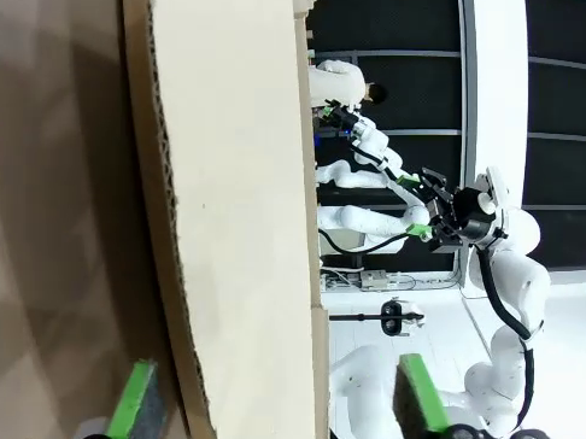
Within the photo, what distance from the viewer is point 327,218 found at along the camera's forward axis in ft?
6.84

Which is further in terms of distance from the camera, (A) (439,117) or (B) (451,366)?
(A) (439,117)

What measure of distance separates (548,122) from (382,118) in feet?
6.22

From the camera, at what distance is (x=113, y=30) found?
209 mm

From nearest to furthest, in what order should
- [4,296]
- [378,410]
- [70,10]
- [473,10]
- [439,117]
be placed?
[4,296], [70,10], [378,410], [473,10], [439,117]

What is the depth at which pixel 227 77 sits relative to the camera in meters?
0.14

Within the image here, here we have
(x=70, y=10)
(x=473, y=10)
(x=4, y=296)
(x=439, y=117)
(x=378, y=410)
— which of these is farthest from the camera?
(x=439, y=117)

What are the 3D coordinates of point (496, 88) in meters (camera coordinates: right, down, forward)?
(2.120, -1.385, 4.109)

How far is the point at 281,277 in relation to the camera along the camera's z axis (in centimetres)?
20.2

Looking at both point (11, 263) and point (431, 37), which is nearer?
point (11, 263)

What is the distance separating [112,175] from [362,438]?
33.26 inches

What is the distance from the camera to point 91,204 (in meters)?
0.19

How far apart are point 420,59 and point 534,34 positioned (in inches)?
52.12

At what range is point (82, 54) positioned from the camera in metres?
0.18

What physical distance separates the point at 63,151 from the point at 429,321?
4.98 metres

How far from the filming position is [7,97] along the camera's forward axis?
5.11 inches

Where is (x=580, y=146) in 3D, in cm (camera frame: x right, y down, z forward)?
(334.2, -89.6, 428.7)

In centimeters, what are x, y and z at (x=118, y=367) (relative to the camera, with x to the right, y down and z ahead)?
(-9.1, 7.7, 20.7)

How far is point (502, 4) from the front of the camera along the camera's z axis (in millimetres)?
3765

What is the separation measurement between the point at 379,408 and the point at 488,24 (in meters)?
4.25

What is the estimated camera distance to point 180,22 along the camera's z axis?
0.11m

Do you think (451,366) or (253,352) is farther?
(451,366)

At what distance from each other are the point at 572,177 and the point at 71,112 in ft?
18.00
